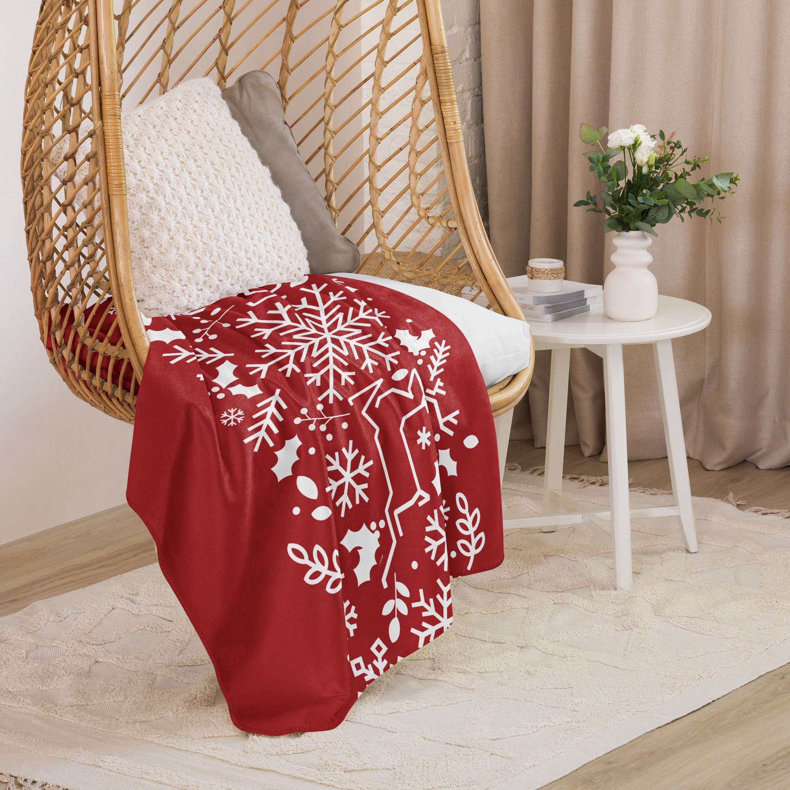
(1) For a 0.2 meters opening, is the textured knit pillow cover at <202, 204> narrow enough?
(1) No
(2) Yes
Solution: 1
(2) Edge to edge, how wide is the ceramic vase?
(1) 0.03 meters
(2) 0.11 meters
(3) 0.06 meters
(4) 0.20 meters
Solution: 2
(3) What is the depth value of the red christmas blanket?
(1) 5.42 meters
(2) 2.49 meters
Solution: 2
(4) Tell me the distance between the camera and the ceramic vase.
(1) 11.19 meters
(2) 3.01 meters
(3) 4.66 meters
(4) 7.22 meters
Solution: 2
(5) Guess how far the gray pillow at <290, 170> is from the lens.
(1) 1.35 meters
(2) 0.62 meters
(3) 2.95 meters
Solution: 3
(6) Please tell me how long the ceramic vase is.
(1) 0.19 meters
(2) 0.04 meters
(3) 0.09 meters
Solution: 1
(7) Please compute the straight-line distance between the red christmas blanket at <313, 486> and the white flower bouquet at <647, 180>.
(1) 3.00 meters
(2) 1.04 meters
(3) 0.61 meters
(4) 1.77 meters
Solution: 2
